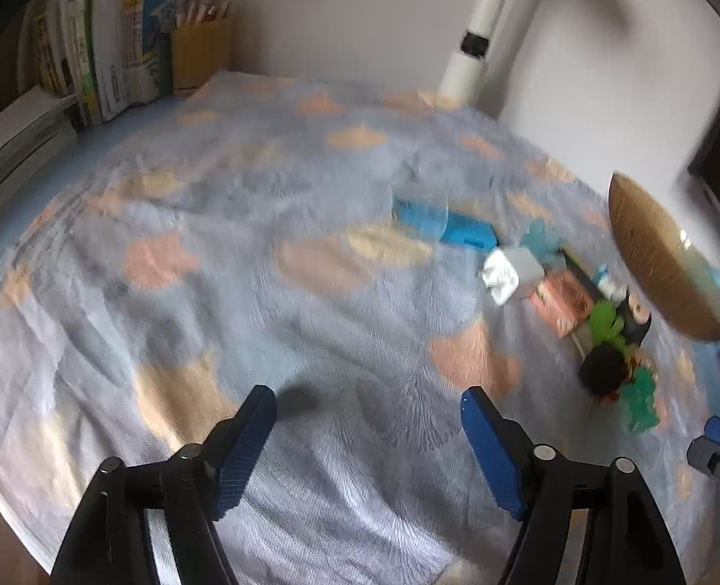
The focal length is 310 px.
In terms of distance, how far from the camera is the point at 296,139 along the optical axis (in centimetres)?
25.4

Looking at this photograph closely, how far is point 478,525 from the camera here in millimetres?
94

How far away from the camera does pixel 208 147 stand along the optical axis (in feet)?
0.750

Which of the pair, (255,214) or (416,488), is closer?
(416,488)

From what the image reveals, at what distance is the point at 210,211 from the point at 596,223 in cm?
40.7

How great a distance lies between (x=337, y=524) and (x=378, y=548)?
1.9cm

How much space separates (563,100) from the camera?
29.1cm

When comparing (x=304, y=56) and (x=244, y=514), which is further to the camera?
(x=304, y=56)

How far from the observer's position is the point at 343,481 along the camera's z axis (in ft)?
0.331

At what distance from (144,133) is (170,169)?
12.4 cm

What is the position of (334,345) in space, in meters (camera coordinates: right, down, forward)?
(-0.012, 0.024, 0.138)

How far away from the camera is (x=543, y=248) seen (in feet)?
0.564

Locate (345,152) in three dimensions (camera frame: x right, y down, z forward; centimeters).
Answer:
(-1.3, -12.2, 24.7)

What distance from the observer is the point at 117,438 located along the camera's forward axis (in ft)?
0.287

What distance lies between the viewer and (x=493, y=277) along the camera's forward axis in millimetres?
172

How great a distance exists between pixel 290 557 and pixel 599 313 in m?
0.216

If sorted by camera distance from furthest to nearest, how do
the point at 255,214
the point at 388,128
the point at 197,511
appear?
the point at 388,128 → the point at 255,214 → the point at 197,511

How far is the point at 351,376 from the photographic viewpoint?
130 millimetres

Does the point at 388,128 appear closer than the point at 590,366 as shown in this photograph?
No

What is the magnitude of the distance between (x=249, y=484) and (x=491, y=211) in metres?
0.254

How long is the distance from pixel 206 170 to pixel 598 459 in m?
0.334

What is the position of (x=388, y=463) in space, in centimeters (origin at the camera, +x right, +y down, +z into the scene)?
(1.1, 6.8, 10.8)

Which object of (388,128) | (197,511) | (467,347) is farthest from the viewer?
(388,128)
